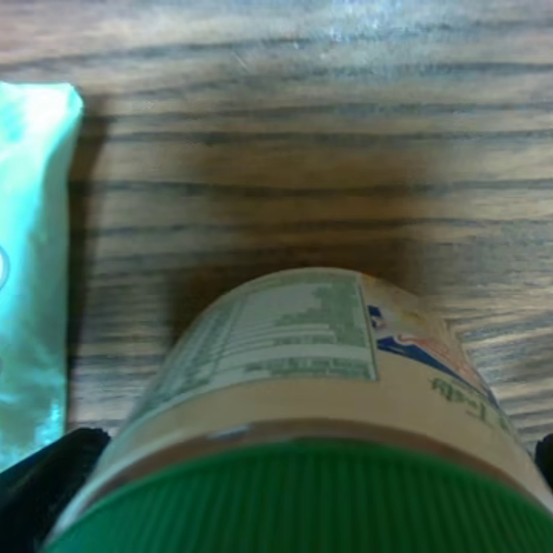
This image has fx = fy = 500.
Input: How far from the tips of my gripper is the green lid?
[A] 4.7 centimeters
[B] 7.8 centimeters
[C] 2.8 centimeters
Output: A
